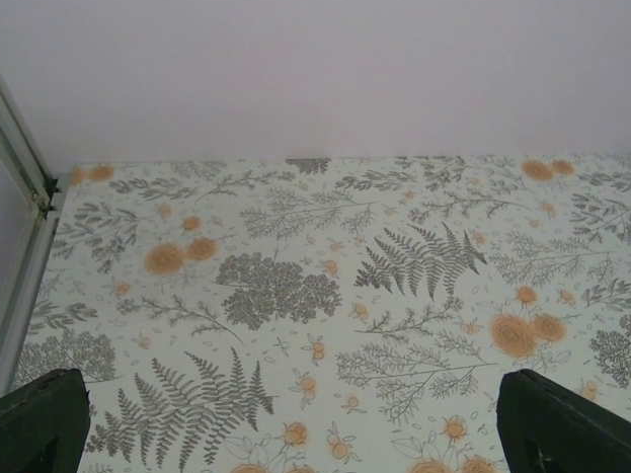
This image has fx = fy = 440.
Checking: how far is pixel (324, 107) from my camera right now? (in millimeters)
521 millimeters.
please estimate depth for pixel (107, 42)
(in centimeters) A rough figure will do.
42 centimeters.
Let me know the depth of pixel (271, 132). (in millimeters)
538 millimeters.
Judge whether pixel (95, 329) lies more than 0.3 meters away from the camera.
Yes.
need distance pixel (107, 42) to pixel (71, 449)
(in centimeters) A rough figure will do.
44 centimeters.
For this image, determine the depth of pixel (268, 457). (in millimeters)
354 millimeters.
